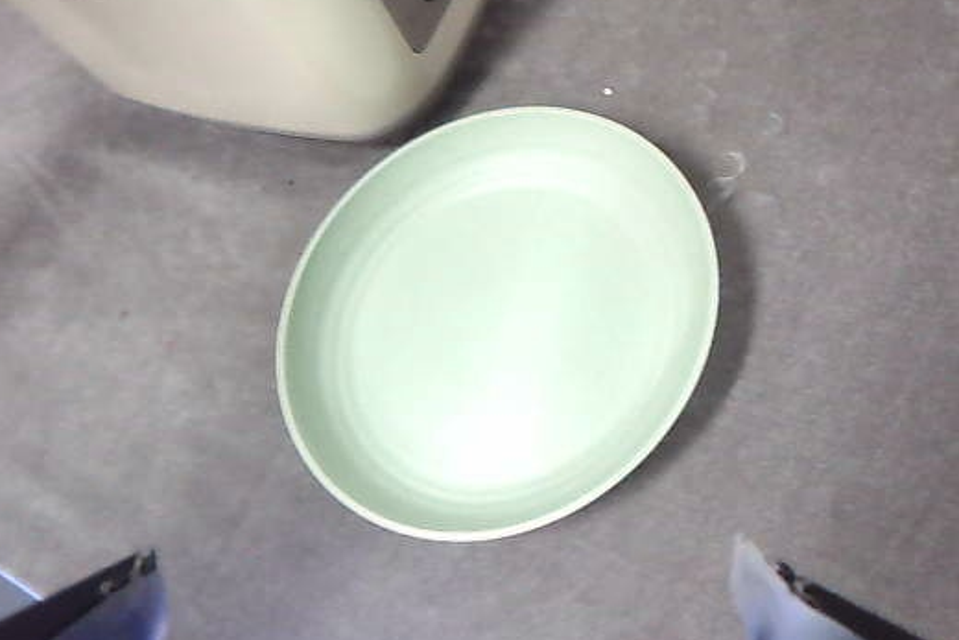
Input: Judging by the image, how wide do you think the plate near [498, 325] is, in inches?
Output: ~8 inches
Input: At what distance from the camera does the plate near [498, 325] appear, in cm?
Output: ~37 centimetres
